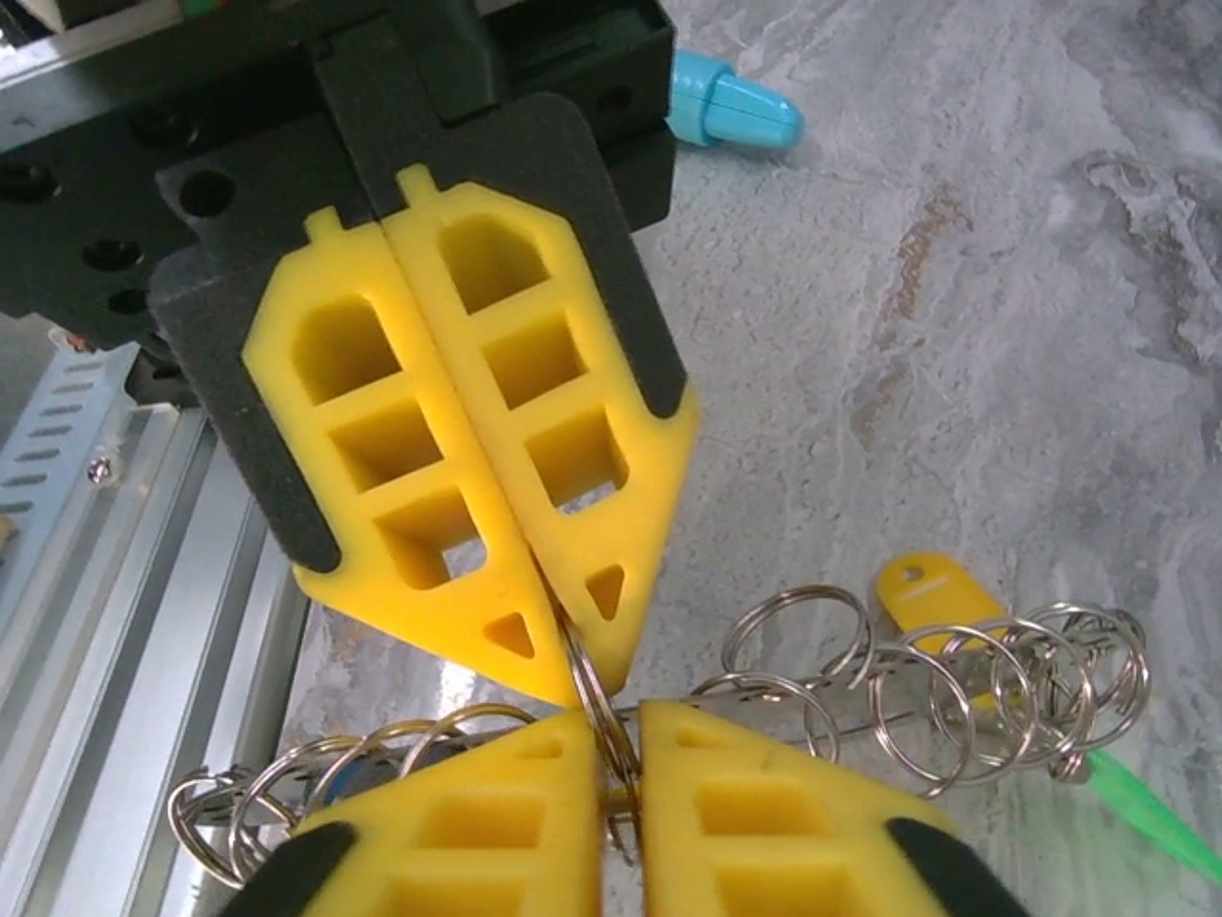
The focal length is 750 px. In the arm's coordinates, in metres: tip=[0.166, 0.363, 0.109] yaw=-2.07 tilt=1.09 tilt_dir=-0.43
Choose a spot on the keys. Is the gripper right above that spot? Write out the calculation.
Keys: at (930, 583)
Going straight down, the gripper lands at: (675, 862)
Error right in the picture: about 0.067 m
Error up in the picture: about 0.055 m
Picture right, in the arm's axes = (cos(yaw), sin(yaw)) = (cos(-2.07), sin(-2.07)) = (-0.479, -0.878)
Picture up, in the arm's axes = (-sin(yaw), cos(yaw)) = (0.878, -0.479)
Move = error right * picture right + error up * picture up = 0.067 * (-0.479, -0.878) + 0.055 * (0.878, -0.479) = (0.016, -0.085) m
New position = tip + move = (0.166, 0.363) + (0.016, -0.085) = (0.182, 0.278) m
Distance to move = sqrt(0.016^2 + (-0.085)^2) = 0.086 m
Lined up (within 0.02 m)? 0.086 >= 0.02, so no
